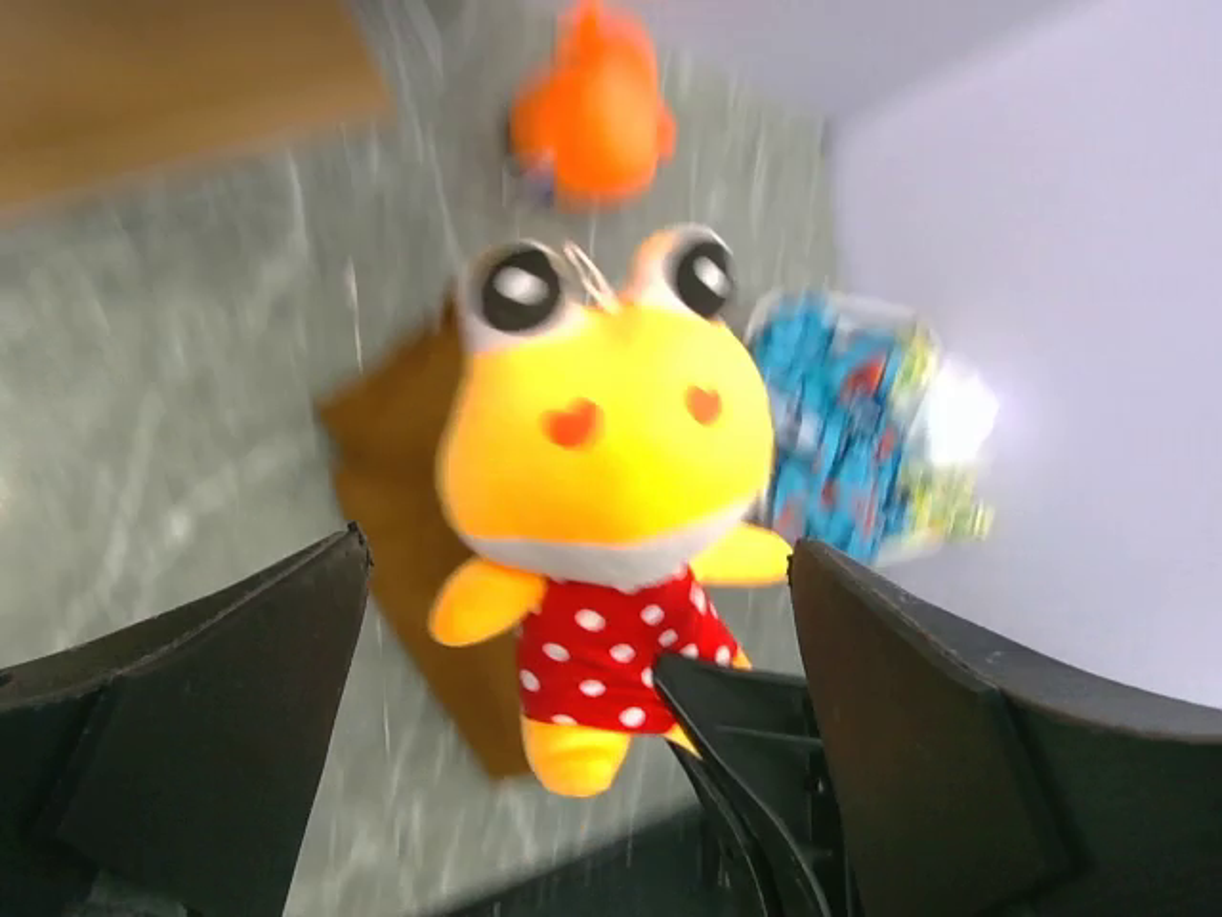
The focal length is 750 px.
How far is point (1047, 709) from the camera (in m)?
0.066
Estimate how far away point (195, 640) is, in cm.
9.0
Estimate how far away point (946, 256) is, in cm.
83.8
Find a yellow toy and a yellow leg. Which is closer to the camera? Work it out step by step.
Yellow toy: at (604, 459), depth: about 21.2 cm
Yellow leg: at (575, 759), depth: about 27.2 cm
Depths: 21.2 < 27.2
Closer to the camera: yellow toy
